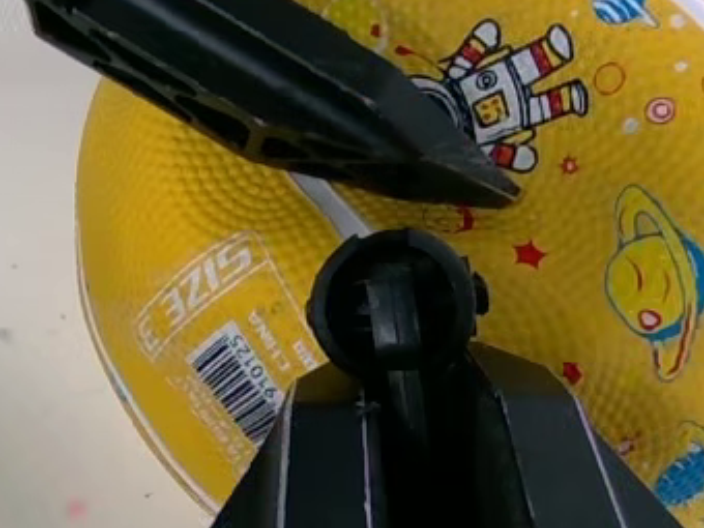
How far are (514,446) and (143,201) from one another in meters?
0.094

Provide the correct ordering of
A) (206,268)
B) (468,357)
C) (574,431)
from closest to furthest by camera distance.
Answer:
1. (574,431)
2. (468,357)
3. (206,268)

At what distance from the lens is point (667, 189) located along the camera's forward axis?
0.130m

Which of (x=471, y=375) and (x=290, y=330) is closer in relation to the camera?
(x=471, y=375)

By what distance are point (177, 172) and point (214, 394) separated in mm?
39

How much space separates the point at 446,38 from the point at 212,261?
0.053 meters

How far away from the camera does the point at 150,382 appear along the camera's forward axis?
5.84 inches

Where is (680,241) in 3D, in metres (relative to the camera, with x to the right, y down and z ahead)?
(0.052, -0.003, 0.130)

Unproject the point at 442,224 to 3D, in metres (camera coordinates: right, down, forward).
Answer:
(0.014, -0.006, 0.133)

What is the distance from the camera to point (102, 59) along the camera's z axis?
0.127 m

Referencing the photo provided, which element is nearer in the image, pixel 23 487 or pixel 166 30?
pixel 166 30

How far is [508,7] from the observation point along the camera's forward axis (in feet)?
0.443

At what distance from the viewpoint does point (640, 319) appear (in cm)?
13.0

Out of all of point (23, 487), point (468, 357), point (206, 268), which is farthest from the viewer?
point (23, 487)

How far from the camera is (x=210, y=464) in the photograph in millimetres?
145

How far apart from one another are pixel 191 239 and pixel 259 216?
1.3cm

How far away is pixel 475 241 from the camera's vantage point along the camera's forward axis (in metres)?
0.132

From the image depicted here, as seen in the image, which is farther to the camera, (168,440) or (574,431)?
(168,440)

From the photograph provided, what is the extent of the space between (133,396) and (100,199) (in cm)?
3.8

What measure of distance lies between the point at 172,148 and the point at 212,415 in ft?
0.155

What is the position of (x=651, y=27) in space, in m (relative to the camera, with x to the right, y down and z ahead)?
(0.047, -0.037, 0.133)

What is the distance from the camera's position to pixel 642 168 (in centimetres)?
13.1

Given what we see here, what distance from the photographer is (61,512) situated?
233 millimetres
